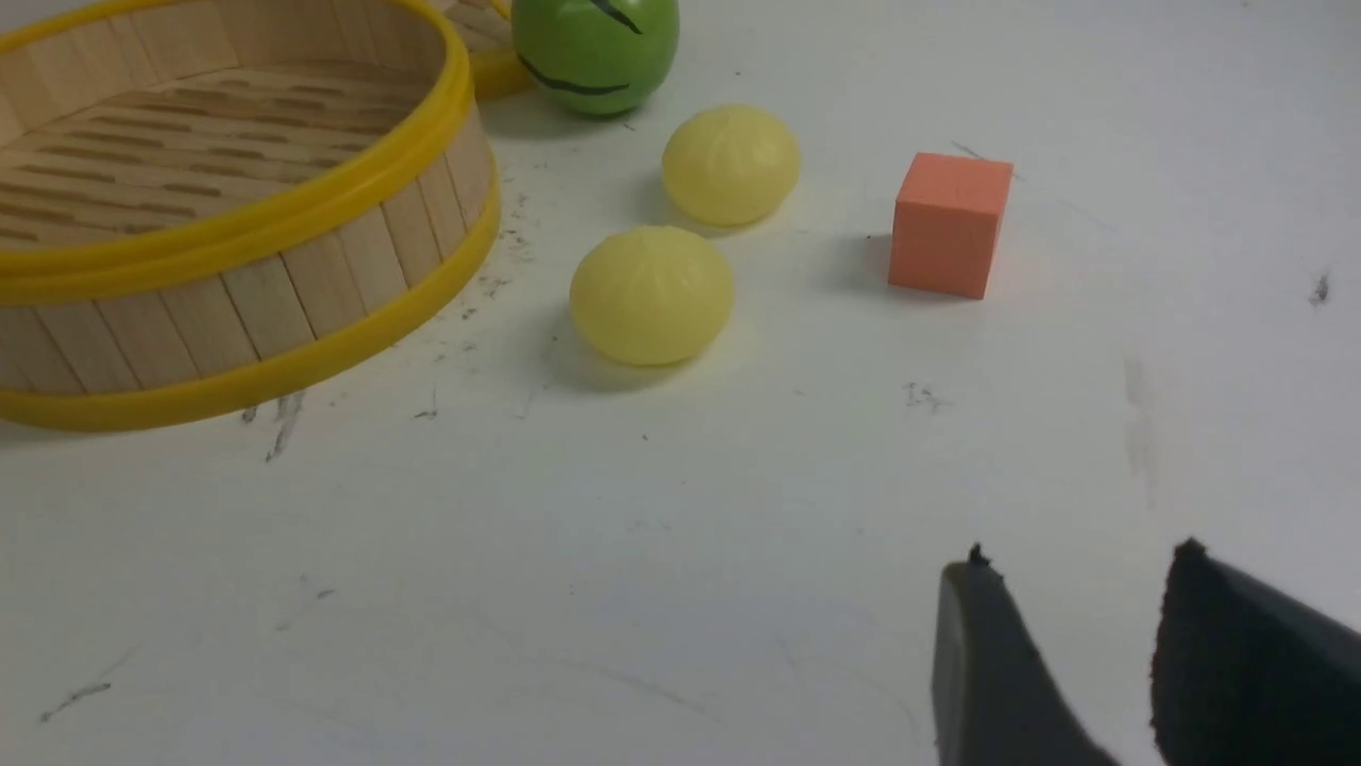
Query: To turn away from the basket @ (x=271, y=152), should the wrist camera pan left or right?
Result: right
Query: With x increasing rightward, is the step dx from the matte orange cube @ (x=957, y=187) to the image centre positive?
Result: no
